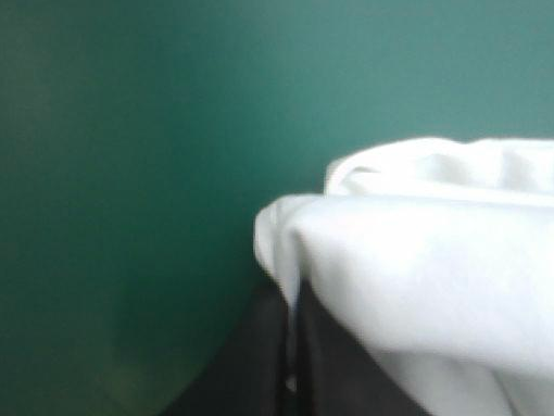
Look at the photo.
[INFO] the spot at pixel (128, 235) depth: 135 millimeters.
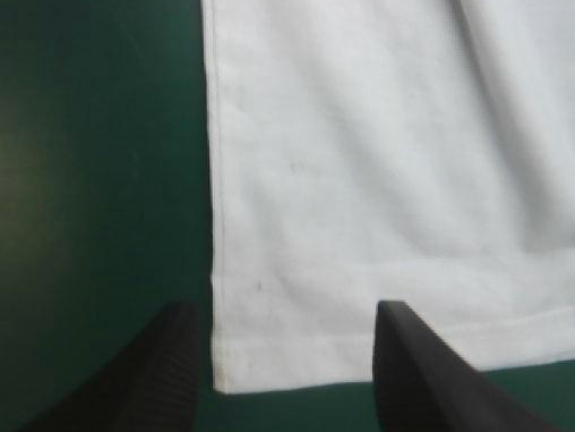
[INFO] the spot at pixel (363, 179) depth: 218 millimeters.
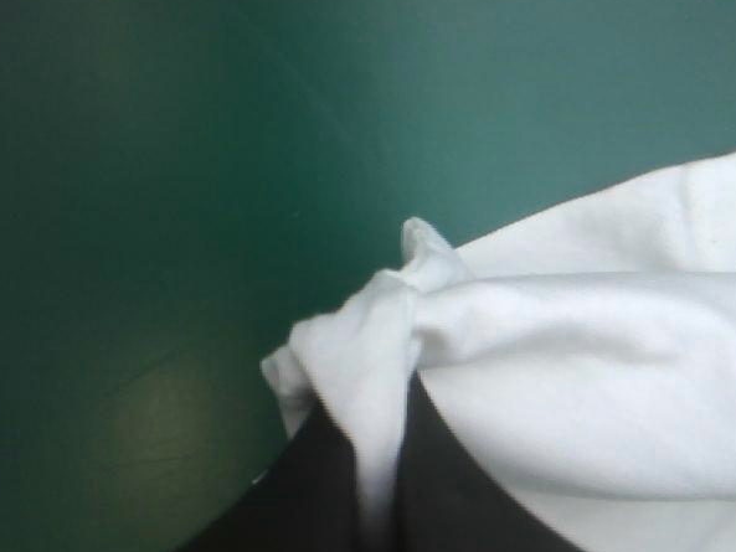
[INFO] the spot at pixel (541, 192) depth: 229 millimeters.
